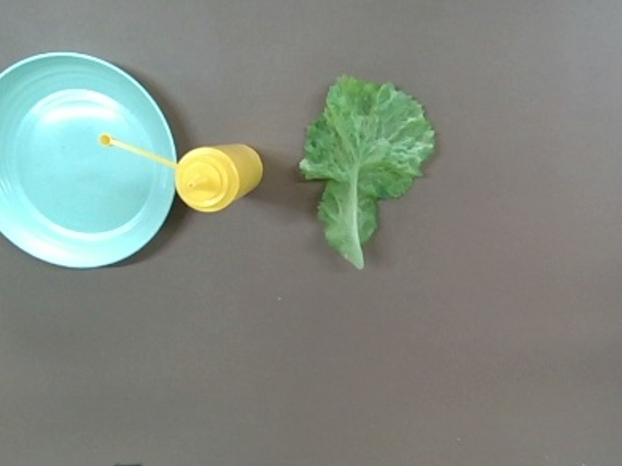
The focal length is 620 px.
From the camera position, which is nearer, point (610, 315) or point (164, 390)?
point (610, 315)

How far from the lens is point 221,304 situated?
0.633m

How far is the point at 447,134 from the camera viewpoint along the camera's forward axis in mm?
581

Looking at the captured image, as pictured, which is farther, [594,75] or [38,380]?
[38,380]

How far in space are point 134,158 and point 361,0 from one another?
0.261 metres

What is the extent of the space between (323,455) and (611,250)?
1.196ft

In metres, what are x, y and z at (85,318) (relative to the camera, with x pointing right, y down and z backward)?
(-0.230, 0.089, -0.652)

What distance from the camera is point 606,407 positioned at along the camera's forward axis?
605mm

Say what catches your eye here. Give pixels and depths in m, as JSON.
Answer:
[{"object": "mint-green plate", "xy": [59, 177], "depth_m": 0.624}, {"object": "green lettuce leaf", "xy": [369, 161], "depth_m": 0.571}, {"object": "yellow squeeze bottle", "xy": [218, 177], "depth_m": 0.459}]

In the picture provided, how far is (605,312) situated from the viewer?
1.935 ft

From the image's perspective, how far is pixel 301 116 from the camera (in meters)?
0.595

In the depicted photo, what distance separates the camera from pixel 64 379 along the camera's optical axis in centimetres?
66.6

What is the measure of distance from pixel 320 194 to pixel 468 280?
0.169m

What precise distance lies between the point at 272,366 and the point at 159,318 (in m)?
0.125

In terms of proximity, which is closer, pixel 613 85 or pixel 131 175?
pixel 613 85

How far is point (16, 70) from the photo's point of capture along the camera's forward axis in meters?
0.593

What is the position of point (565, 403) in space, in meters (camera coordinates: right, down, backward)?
(0.264, 0.177, -0.609)

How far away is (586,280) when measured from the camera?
58.7 centimetres
